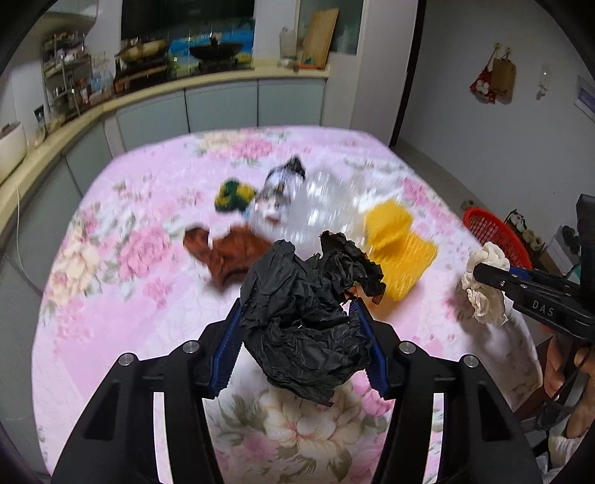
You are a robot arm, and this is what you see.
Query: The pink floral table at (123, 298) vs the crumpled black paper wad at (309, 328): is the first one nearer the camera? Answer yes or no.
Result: no
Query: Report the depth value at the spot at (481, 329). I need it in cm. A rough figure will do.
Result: 19 cm
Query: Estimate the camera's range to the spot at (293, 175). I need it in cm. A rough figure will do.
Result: 26 cm
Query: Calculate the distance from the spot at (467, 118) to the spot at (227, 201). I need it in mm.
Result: 2256 mm
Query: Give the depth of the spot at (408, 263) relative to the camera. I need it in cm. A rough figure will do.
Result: 18 cm
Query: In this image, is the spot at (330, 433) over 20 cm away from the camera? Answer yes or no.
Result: no
